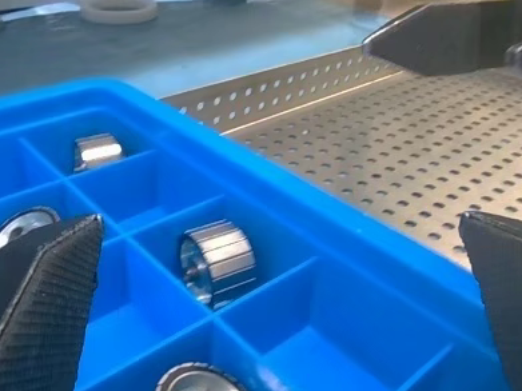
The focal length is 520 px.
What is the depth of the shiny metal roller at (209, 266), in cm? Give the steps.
Actual size ≈ 3.2 cm
Endpoints: (183, 275), (253, 253)
Size in pixels = √((253 - 183)² + (275 - 253)²) = 73 px
Depth = focal length × actual size / size in pixels = 520 × 3.2 / 73 = 22.8 cm
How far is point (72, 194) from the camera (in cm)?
23.9
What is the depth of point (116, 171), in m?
0.259
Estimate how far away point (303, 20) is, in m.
0.688
